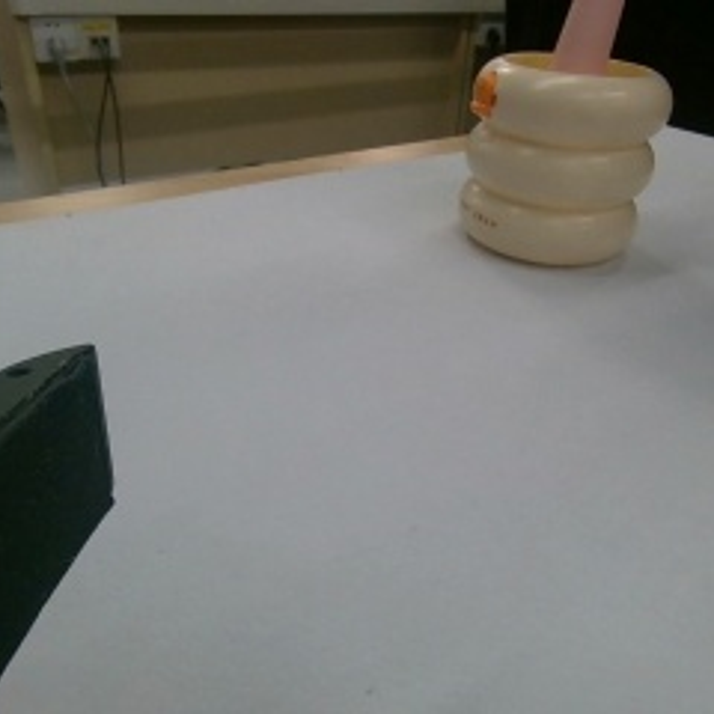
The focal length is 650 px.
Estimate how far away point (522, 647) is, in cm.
16.3
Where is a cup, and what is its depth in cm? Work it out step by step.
Location: (560, 156)
Edges: (554, 262), (574, 75)
Apparent size = √((574 - 554)² + (262 - 75)²) = 188 px
Actual size ≈ 9.3 cm
Distance = focal length × actual size / apparent size = 650 × 9.3 / 188 = 32.2 cm
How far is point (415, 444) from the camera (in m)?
0.23
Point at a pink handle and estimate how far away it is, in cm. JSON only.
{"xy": [581, 52], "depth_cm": 34.4}
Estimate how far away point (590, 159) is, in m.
0.32
